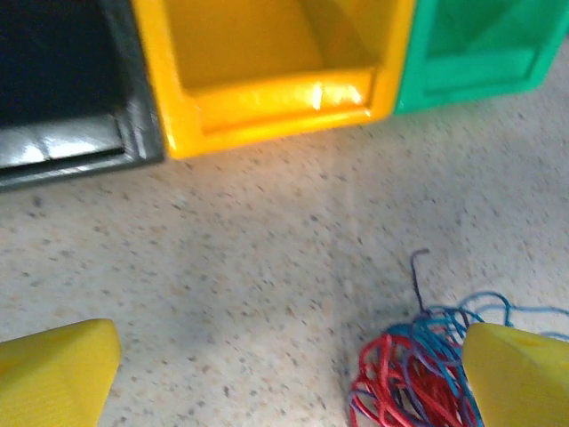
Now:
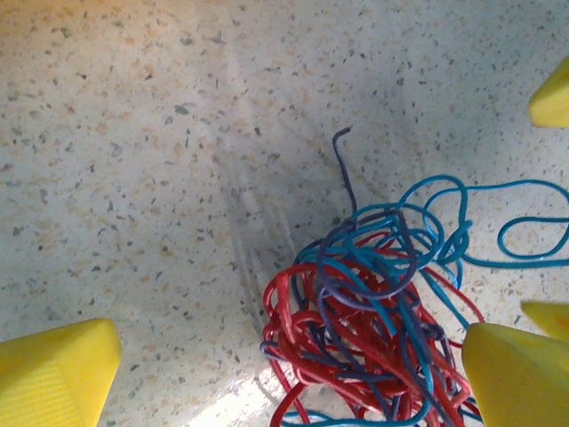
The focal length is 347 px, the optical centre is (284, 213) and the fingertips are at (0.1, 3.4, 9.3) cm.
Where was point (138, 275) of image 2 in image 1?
[268, 324]
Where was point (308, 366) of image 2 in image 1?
[396, 411]
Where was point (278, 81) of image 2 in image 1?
[376, 209]
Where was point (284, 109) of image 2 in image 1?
[378, 228]
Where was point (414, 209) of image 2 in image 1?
[470, 314]
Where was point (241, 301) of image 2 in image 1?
[332, 360]
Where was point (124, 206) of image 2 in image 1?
[268, 275]
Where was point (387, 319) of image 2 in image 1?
[453, 387]
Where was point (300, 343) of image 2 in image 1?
[390, 393]
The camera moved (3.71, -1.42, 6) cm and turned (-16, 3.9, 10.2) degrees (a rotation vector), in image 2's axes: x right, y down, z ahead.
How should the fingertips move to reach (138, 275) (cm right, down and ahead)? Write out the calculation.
Match in image 1: (268, 324)
Lens distortion: small
Without the rotation = (268, 324) rotated by (16, -3.9, -10.2) degrees = (256, 227)
Parallax in x = 256 - 138 = 118 px
Pixels from centre = 256 - 284 = -28 px
Depth = (focal length * move right - pixels from centre * move ahead) / parallax = (347 * 3.71 - (-28) * 6) / 118 = (1287.37 - (-168)) / 118 = 1455.37 / 118 = 12.3 cm
Right of the camera = (x - centre x) * depth / focal length = (138 - 284) * 12.3 / 347 = -5.2 cm
Down from the camera = (y - centre y) * depth / focal length = (275 - 213) * 12.3 / 347 = 2.2 cm
Offset = (right, down, depth) - fingertips = (-5.2, 2.2, 12.3) - (0.1, 3.4, 9.3) = (-5.3, -1.2, 3.0) cm
Is that point where the fingertips would close? no
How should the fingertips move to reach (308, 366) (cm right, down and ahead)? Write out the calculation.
Match in image 1: (396, 411)
Lens distortion: small
Without the rotation = (396, 411) rotated by (16, -3.9, -10.2) degrees = (382, 278)
Parallax in y = 278 - 366 = -88 px
Pixels from centre = 278 - 213 = 65 px
Depth = (focal length * move down - pixels from centre * move ahead) / parallax = (347 * (-1.42) - 65 * 6) / (-88) = (-492.74 - 390) / (-88) = -882.74 / (-88) = 10.0 cm
Right of the camera = (x - centre x) * depth / focal length = (308 - 284) * 10.0 / 347 = 0.7 cm
Down from the camera = (y - centre y) * depth / focal length = (366 - 213) * 10.0 / 347 = 4.4 cm
Offset = (right, down, depth) - fingertips = (0.7, 4.4, 10.0) - (0.1, 3.4, 9.3) = (0.6, 1.0, 0.7) cm
Is that point where the fingertips would close? maybe
